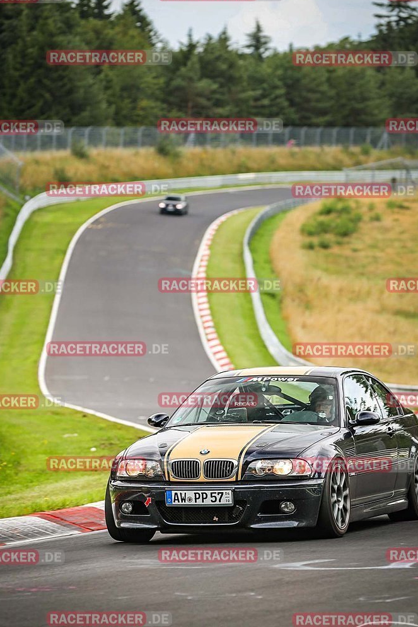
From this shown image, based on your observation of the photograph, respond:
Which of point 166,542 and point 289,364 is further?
point 289,364

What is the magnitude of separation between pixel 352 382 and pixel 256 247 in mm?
35313

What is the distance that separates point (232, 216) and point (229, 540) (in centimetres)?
4457

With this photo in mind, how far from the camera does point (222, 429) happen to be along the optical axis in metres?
9.62

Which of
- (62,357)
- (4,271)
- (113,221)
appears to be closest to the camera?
(62,357)

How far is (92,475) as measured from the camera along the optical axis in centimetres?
1586

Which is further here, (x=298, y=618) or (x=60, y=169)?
(x=60, y=169)

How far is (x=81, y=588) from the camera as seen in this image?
7264 mm

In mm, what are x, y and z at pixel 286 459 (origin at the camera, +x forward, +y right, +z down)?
(8948, 614, 1156)

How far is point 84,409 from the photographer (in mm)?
22751

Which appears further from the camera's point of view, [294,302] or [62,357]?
[294,302]

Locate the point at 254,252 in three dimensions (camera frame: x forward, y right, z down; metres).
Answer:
(44.55, 1.79, -2.40)

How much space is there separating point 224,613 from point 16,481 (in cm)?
965

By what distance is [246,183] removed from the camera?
73005 millimetres

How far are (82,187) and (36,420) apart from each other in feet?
117

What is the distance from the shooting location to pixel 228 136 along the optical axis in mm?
77467

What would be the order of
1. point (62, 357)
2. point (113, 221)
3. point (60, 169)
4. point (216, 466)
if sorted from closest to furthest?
point (216, 466) < point (62, 357) < point (113, 221) < point (60, 169)

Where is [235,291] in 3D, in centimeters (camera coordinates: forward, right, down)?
(3771, 89, -75)

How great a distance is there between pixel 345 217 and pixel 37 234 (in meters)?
17.2

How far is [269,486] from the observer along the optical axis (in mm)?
8866

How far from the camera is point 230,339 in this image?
31867mm

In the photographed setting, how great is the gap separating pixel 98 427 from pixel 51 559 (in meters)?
11.8

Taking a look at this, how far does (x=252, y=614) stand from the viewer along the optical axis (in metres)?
6.39
